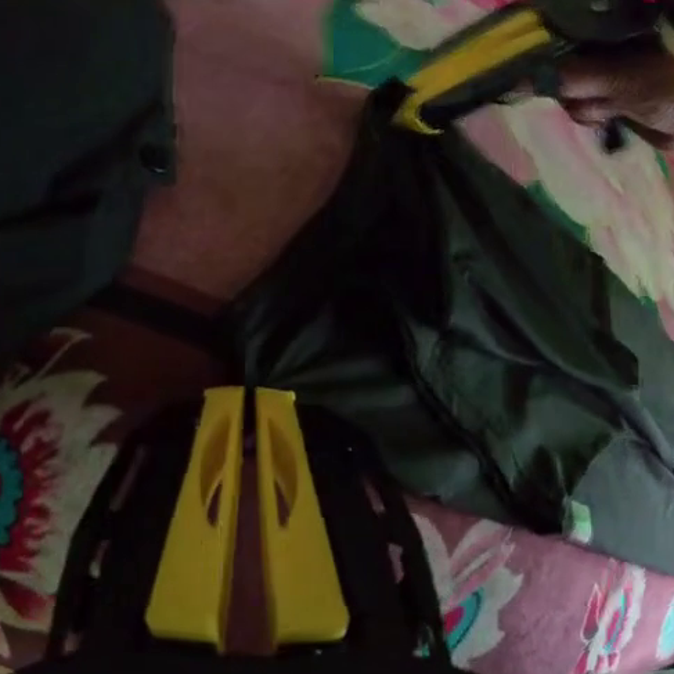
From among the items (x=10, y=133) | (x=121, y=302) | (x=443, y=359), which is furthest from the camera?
(x=443, y=359)

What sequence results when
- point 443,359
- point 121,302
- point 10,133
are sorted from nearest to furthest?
point 10,133 < point 121,302 < point 443,359

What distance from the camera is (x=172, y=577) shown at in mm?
57

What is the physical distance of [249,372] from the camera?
180 mm

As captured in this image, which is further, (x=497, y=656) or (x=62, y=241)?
(x=497, y=656)

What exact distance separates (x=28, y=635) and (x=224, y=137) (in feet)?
0.983

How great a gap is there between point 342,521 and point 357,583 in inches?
0.63

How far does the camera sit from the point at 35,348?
5.77 inches

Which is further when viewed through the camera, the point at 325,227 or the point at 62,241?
the point at 325,227

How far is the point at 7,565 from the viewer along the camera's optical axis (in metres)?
0.115

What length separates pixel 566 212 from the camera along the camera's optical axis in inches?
14.18

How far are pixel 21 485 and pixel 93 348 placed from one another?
75 millimetres

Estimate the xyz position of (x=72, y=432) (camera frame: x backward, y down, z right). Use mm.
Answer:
(-144, 41, -119)

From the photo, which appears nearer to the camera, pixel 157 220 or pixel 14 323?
pixel 14 323

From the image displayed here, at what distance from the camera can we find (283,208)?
0.217 meters

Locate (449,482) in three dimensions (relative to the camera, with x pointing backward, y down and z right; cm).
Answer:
(-20.7, 7.8, 6.5)

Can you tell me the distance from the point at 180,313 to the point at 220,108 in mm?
143

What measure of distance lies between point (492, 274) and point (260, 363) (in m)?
0.170

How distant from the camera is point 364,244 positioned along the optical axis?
0.739ft

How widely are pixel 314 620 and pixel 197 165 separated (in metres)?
0.223

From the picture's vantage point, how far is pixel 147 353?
168 millimetres

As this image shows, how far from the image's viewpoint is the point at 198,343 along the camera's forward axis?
17.9 cm

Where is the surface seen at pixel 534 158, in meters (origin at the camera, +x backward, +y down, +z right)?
(-0.366, -0.185, 0.209)
